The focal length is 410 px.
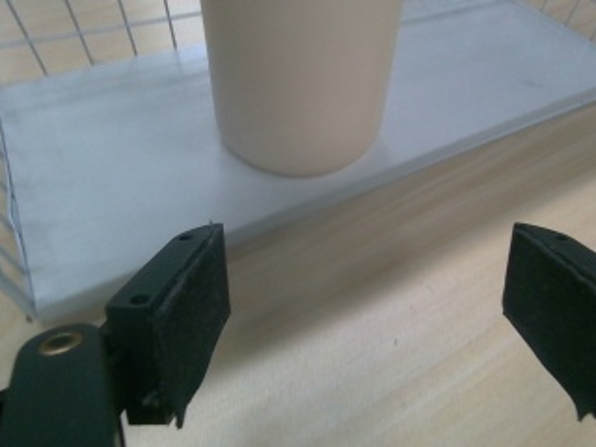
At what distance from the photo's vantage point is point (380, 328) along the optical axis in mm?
168

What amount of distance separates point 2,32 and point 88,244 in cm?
22.4

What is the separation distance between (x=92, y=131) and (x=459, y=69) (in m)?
0.226

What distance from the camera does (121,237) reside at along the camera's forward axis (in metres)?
0.175

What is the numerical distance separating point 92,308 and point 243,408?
7.4 cm

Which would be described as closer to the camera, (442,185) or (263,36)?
(263,36)

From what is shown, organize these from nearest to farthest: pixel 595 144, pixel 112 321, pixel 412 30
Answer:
1. pixel 112 321
2. pixel 595 144
3. pixel 412 30

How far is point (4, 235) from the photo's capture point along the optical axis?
192 mm

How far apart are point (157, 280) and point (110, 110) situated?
183 millimetres

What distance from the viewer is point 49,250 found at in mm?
170

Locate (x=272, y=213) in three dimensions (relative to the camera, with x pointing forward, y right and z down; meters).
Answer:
(0.185, -0.011, -0.005)

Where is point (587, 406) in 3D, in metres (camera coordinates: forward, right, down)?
(0.068, 0.052, 0.033)

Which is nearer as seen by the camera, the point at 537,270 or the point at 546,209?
the point at 537,270

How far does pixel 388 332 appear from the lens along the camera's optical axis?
16.7cm

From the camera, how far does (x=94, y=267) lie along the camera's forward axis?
16.6 cm

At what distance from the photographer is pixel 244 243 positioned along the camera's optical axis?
0.631 ft

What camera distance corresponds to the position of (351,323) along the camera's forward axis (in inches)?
6.66

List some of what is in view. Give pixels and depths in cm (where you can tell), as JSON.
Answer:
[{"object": "beige cylindrical cup", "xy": [302, 79], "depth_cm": 15.8}, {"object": "white wire-mesh rack", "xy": [118, 177]}]
